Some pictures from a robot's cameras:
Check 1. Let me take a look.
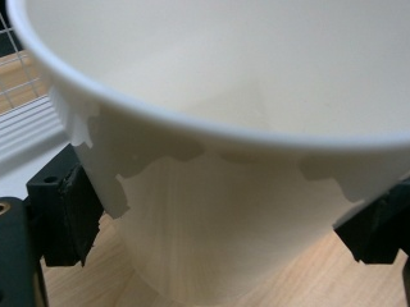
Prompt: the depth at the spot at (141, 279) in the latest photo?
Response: The depth is 18.4cm.

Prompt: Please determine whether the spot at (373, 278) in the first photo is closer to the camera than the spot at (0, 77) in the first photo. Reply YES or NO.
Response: YES

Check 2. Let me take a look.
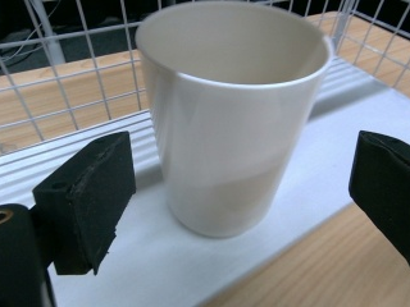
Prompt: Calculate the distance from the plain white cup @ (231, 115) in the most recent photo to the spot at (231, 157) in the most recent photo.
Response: Just about 2.1cm.

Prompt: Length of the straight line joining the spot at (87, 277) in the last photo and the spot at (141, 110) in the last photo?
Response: 14.1cm

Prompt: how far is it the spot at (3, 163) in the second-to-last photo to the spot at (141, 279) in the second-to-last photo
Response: My estimate is 14.9cm.

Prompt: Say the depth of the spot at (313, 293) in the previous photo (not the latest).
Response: Approximately 18.7cm.

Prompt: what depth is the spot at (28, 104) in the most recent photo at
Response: 26.3cm.

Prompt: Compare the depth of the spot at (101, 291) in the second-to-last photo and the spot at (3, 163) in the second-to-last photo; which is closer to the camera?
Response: The spot at (101, 291) in the second-to-last photo, I think.

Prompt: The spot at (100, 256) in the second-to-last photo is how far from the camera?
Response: 19.2cm from the camera.

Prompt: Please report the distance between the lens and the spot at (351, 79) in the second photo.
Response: Approximately 28.1cm.

